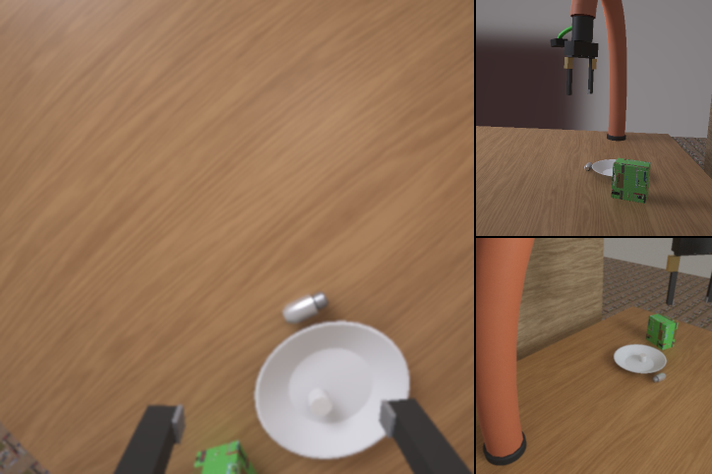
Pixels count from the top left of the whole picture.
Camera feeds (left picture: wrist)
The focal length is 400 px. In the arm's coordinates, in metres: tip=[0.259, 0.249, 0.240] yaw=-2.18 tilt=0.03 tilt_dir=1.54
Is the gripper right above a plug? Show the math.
Plug: pixel (303, 307)
Where the gripper would land: (273, 284)
Offset right in the image: about 0.030 m
Offset up in the image: about -0.018 m
Image right, in the arm's axes = (cos(yaw), sin(yaw)) = (cos(-2.18), sin(-2.18)) = (-0.572, -0.820)
Image up, in the arm's axes = (-sin(yaw), cos(yaw)) = (0.820, -0.572)
Move = offset right * image right + offset up * image up = 0.030 * (-0.572, -0.820) + (-0.018) * (0.820, -0.572) = (-0.032, -0.014) m
Target = tip + move = (0.259, 0.249) + (-0.032, -0.014) = (0.227, 0.235) m
Distance to move = sqrt((-0.032)^2 + (-0.014)^2) = 0.035 m
Lined up (within 0.02 m)? 0.035 >= 0.02, so no
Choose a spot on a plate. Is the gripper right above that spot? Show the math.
Plate: pixel (346, 379)
Where the gripper would land: (273, 284)
Offset right in the image: about 0.082 m
Offset up in the image: about -0.107 m
Image right, in the arm's axes = (cos(yaw), sin(yaw)) = (cos(-2.18), sin(-2.18)) = (-0.572, -0.820)
Image up, in the arm's axes = (-sin(yaw), cos(yaw)) = (0.820, -0.572)
Move = offset right * image right + offset up * image up = 0.082 * (-0.572, -0.820) + (-0.107) * (0.820, -0.572) = (-0.135, -0.006) m
Target = tip + move = (0.259, 0.249) + (-0.135, -0.006) = (0.124, 0.243) m
Distance to move = sqrt((-0.135)^2 + (-0.006)^2) = 0.135 m
Lined up (within 0.02 m)? 0.135 >= 0.02, so no
